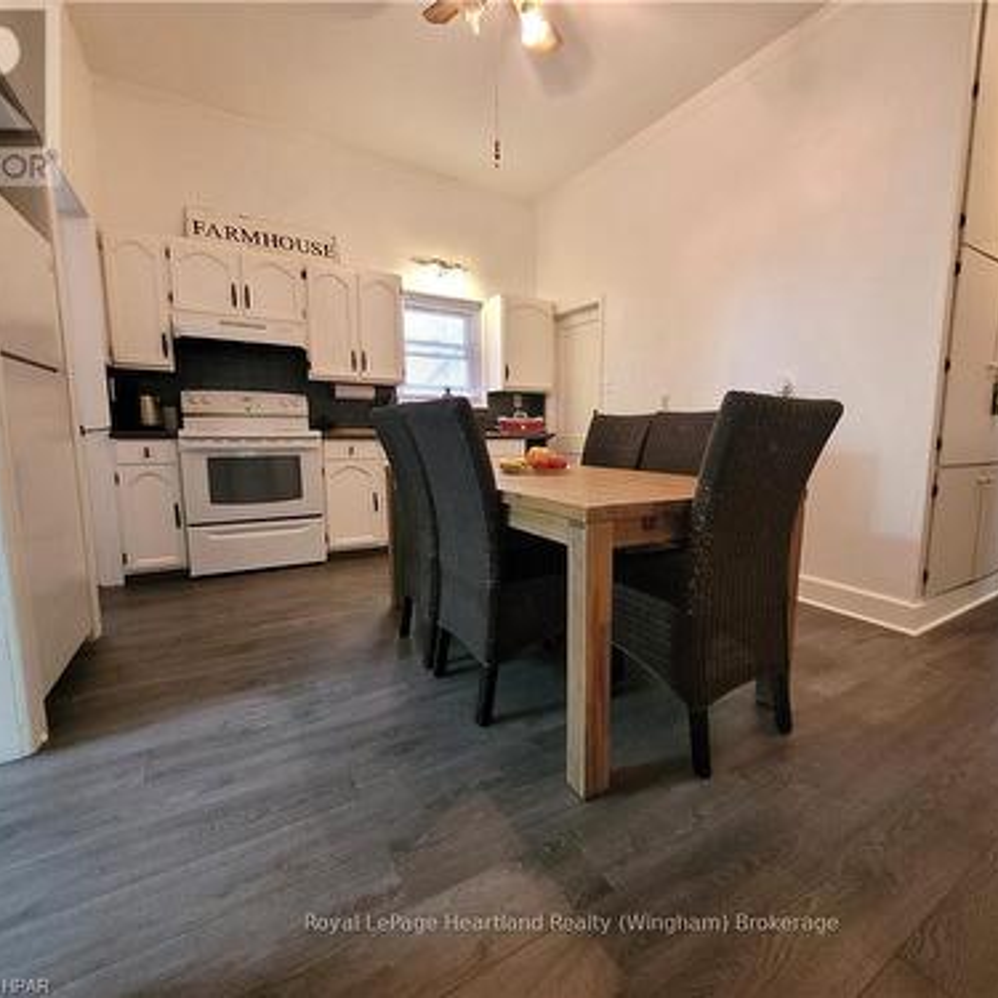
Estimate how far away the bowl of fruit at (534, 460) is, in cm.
220.9
